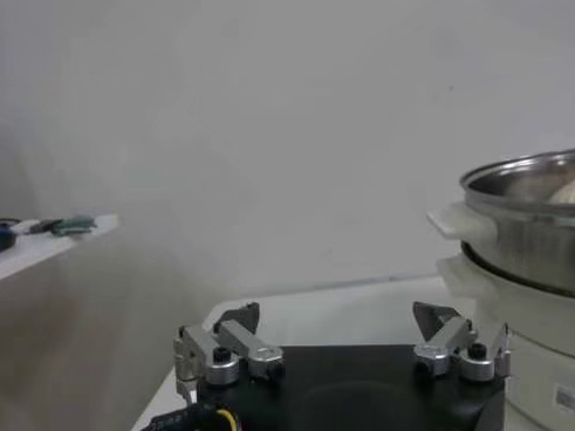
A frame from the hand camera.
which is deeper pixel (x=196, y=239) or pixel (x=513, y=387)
pixel (x=196, y=239)
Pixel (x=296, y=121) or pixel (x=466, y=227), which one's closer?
pixel (x=466, y=227)
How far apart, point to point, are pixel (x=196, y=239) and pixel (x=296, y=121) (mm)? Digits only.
295
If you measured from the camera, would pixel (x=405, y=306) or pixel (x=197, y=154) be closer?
pixel (x=405, y=306)
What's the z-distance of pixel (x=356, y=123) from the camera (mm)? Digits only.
657
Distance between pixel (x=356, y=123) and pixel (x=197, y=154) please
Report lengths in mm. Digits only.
291
